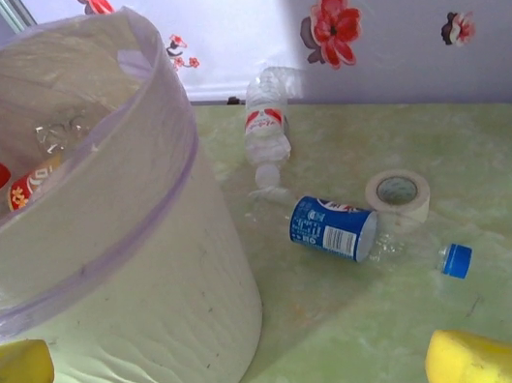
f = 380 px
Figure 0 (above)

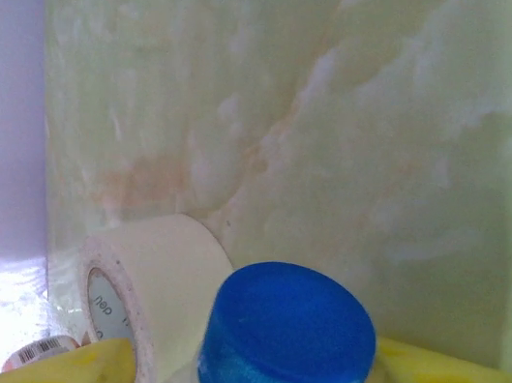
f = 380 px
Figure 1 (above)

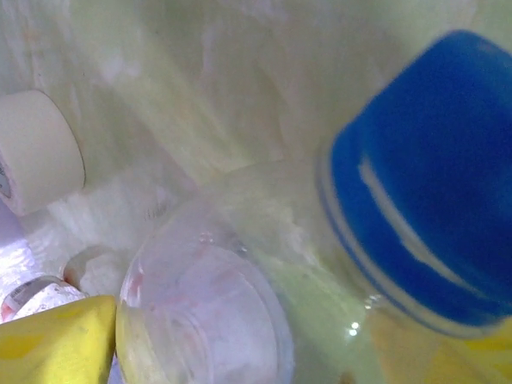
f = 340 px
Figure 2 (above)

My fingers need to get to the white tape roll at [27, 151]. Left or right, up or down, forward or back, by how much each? Travel 10.7 centimetres to the left, 1.5 centimetres up and 8.6 centimetres forward.
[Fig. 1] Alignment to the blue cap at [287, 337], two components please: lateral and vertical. 0.8 centimetres to the right and 2.2 centimetres up, roughly.
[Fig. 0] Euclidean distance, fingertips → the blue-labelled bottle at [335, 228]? The fingertips are 31.1 centimetres from the blue-labelled bottle at [335, 228].
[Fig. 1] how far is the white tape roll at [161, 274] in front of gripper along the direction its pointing 2.8 centimetres or so.
